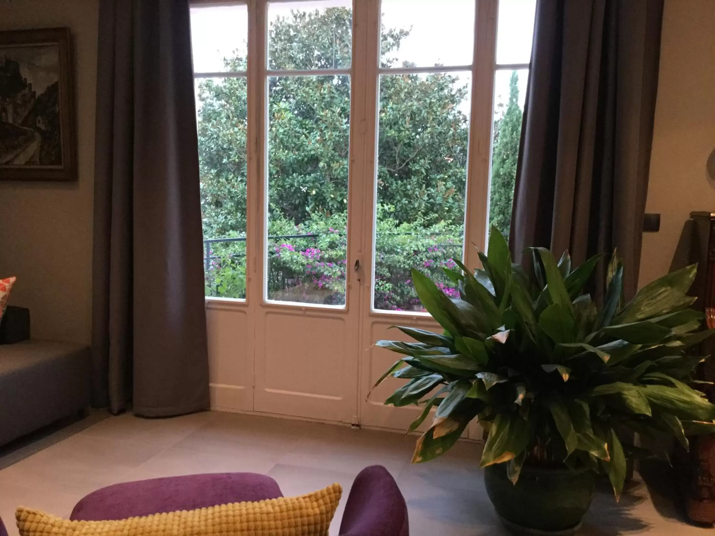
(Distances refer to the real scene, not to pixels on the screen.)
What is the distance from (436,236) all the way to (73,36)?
2.53 metres

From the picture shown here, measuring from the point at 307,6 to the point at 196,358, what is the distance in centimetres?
212

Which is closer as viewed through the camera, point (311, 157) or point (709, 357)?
point (709, 357)

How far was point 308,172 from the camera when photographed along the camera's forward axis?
3336mm

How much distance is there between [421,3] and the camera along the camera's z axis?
10.2 ft

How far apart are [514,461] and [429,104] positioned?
194cm

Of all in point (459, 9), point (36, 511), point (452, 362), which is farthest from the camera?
point (459, 9)

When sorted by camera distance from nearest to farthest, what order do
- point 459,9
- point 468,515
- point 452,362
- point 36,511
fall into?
point 36,511, point 452,362, point 468,515, point 459,9

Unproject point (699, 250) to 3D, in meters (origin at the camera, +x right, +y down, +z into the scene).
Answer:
(1.56, -0.08, 2.66)

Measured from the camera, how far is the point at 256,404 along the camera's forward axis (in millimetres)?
3527

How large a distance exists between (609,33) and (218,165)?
218 cm

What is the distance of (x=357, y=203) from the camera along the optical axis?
3.24 meters

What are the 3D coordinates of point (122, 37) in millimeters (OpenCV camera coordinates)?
(-1328, -1302, 3291)

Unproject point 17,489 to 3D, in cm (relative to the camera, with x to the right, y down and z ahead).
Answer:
(-151, 98, 258)

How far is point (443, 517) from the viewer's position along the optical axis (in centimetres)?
242

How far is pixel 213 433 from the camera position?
3.21 meters

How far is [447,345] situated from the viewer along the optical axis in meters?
2.23

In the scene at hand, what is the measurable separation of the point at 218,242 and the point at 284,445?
1.26 metres

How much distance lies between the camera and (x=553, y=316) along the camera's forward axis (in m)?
1.93

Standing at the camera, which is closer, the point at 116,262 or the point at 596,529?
the point at 596,529

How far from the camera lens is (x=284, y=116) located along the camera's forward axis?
3342 mm

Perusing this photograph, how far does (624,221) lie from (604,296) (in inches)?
14.1
